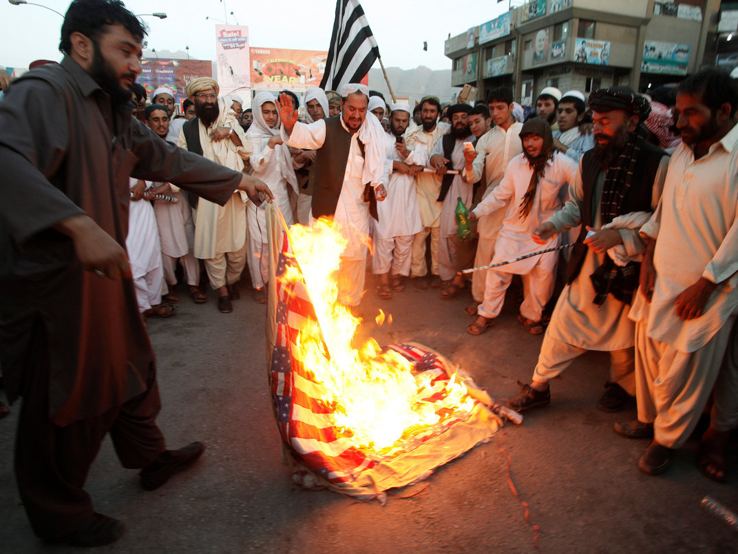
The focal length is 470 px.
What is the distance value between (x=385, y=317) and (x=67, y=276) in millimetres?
3724

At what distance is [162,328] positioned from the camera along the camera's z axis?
16.3 ft

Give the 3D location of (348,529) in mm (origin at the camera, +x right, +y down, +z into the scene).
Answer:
(-101, 1273, 2380)

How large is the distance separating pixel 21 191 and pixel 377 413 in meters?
2.29

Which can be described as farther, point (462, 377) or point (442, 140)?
point (442, 140)

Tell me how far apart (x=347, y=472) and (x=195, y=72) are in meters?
43.5

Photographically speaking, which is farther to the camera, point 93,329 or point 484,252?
point 484,252

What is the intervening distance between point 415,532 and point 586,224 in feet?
7.47

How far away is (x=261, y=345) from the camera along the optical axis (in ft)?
14.9

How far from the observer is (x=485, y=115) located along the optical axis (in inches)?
233

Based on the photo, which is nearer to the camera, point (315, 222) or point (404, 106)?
point (315, 222)

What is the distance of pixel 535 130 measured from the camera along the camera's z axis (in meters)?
4.28

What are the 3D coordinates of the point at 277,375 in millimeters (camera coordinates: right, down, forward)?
(-506, 545, 2613)

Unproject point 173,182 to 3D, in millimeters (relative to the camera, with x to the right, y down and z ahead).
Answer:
(-1068, -518, 2607)

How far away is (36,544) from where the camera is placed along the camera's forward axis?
2.33 m

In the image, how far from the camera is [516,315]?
524 cm

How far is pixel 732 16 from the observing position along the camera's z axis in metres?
27.6

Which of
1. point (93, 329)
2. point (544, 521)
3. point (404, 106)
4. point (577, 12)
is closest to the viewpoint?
point (93, 329)

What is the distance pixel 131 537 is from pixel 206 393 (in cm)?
142

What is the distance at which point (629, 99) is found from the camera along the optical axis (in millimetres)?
2906

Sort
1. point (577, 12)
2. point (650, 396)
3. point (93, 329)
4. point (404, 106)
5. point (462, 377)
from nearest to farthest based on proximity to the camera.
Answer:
point (93, 329), point (650, 396), point (462, 377), point (404, 106), point (577, 12)

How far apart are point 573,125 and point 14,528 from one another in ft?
19.9

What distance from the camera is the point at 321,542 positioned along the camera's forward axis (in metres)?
2.30
